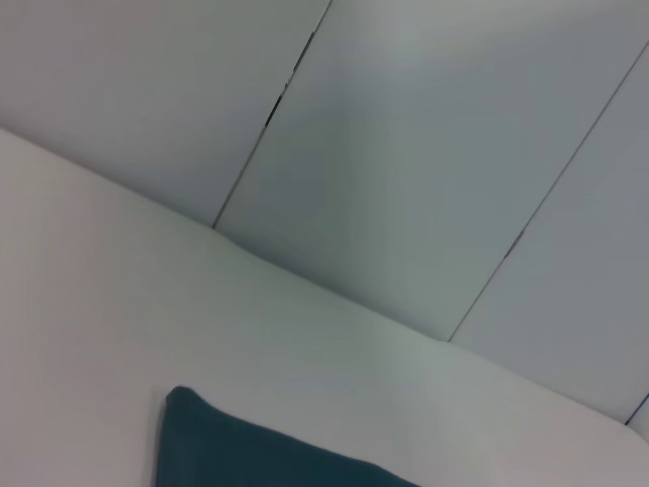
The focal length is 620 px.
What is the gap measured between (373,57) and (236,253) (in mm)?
306

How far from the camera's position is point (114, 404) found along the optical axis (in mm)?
417

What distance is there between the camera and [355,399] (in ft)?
2.00

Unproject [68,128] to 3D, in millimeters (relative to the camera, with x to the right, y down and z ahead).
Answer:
(-307, -147, 766)

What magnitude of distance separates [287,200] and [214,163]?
0.11 m

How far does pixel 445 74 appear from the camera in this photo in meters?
0.81

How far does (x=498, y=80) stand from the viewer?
81.6 cm

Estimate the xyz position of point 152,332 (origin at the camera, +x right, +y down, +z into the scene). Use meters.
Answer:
(-0.140, 0.071, 0.524)

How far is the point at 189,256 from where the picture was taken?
0.72 metres

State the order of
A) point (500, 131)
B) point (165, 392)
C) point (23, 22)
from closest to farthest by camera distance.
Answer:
point (165, 392), point (23, 22), point (500, 131)

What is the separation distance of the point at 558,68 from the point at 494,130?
11.1 centimetres

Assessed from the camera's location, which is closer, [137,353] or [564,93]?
[137,353]

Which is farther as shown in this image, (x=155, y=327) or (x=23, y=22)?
(x=23, y=22)

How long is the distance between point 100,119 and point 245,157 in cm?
18.3

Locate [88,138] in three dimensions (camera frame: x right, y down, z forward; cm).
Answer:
(-28.5, -13.6, 77.4)

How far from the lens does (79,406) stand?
1.303 ft

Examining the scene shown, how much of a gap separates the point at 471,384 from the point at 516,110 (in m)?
0.37

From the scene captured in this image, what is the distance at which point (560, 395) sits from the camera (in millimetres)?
1005

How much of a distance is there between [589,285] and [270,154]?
0.53 meters

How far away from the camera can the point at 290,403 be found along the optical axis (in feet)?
1.76

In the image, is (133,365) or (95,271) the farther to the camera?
(95,271)

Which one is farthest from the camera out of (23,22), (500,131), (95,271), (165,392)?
(500,131)

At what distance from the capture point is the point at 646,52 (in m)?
0.83
